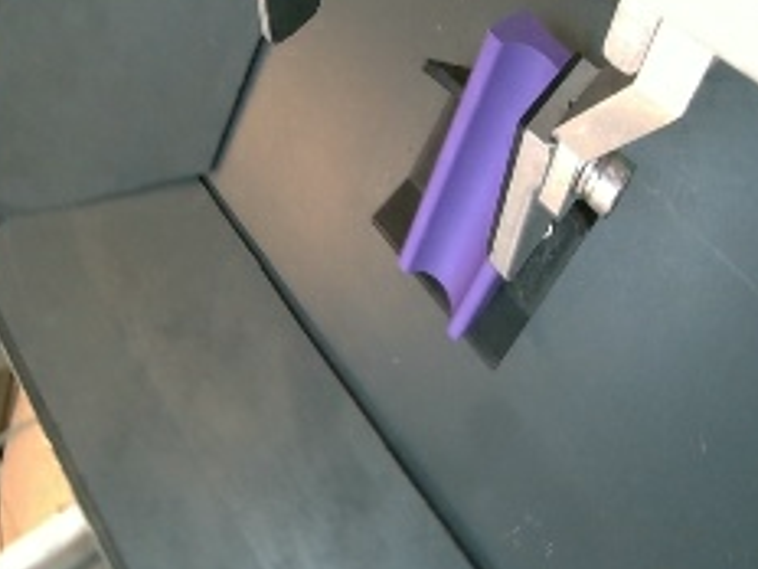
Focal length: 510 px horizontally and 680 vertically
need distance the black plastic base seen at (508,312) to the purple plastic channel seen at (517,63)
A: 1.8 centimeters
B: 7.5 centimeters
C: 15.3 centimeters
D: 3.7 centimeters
C

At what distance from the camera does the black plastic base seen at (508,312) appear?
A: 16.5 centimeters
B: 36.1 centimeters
B

